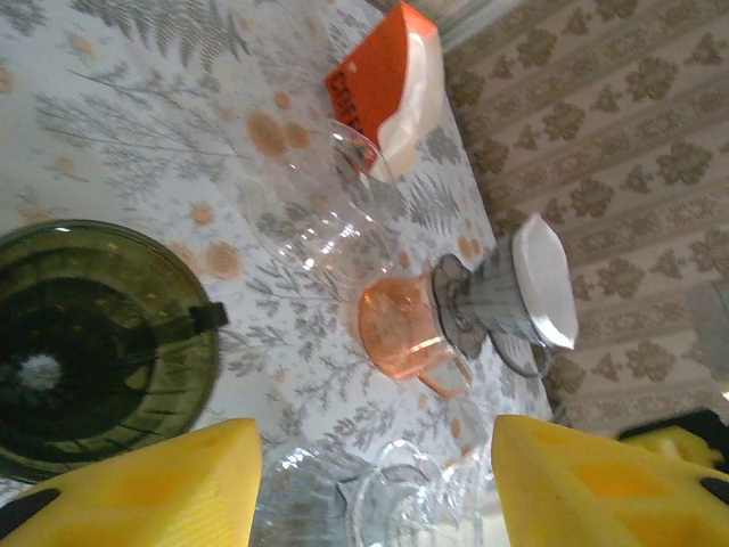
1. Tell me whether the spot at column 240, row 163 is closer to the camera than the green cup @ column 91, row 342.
nope
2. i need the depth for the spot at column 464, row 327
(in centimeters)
Approximately 39.3 cm.
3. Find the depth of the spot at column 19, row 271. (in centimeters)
Around 17.7 cm.
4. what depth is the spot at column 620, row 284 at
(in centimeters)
That's 72.4 cm.
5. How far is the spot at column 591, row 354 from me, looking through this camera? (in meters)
It's about 0.760 m away.
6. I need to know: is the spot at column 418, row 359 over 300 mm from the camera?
yep
